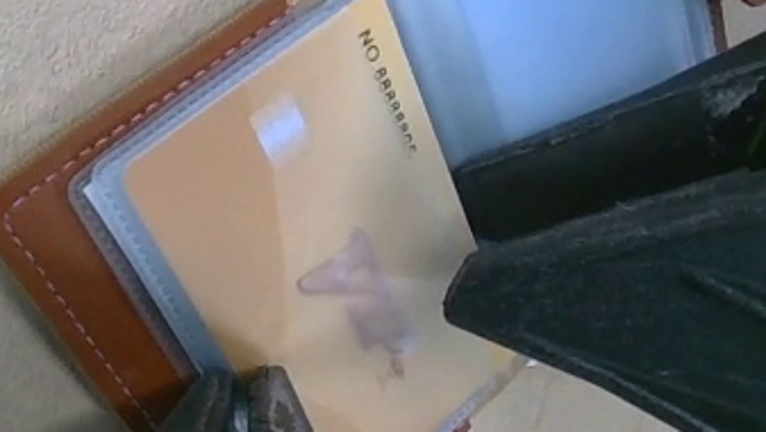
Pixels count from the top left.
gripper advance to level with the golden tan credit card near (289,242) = 0.017 m
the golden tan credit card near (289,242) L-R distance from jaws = right 0.008 m
